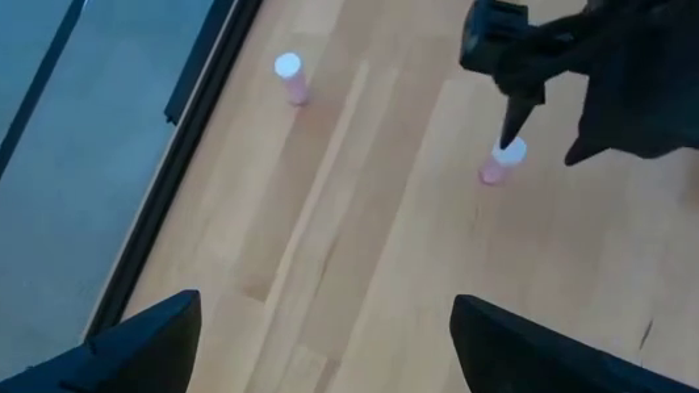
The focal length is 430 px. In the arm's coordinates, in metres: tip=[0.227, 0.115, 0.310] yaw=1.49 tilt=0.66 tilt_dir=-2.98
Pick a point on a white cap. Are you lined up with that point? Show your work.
White cap: at (509, 157)
Going straight down, the gripper lands at: (363, 352)
Gap right in the picture ≈ 0.136 m
Gap up in the picture ≈ 0.159 m
Picture right, in the arm's axes = (cos(yaw), sin(yaw)) = (cos(1.49), sin(1.49)) = (0.081, 0.997)
Picture up, in the arm's axes = (-sin(yaw), cos(yaw)) = (-0.997, 0.081)
Move = gap right × picture right + gap up × picture up = 0.136 × (0.081, 0.997) + 0.159 × (-0.997, 0.081) = (-0.148, 0.148) m
Target = tip + move = (0.227, 0.115) + (-0.148, 0.148) = (0.079, 0.263) m
Distance to move = √((-0.148)² + 0.148²) = 0.209 m
Lined up (within 0.02 m)? 0.209 ≥ 0.02, so no
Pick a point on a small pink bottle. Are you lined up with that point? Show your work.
Small pink bottle: at (289, 63)
Going straight down, the gripper lands at: (363, 352)
Gap right in the picture ≈ -0.056 m
Gap up in the picture ≈ 0.280 m
Picture right, in the arm's axes = (cos(yaw), sin(yaw)) = (cos(1.49), sin(1.49)) = (0.081, 0.997)
Picture up, in the arm's axes = (-sin(yaw), cos(yaw)) = (-0.997, 0.081)
Move = gap right × picture right + gap up × picture up = -0.056 × (0.081, 0.997) + 0.280 × (-0.997, 0.081) = (-0.284, -0.033) m
Target = tip + move = (0.227, 0.115) + (-0.284, -0.033) = (-0.057, 0.082) m
Distance to move = √((-0.284)² + (-0.033)²) = 0.286 m
Lined up (within 0.02 m)? 0.286 ≥ 0.02, so no
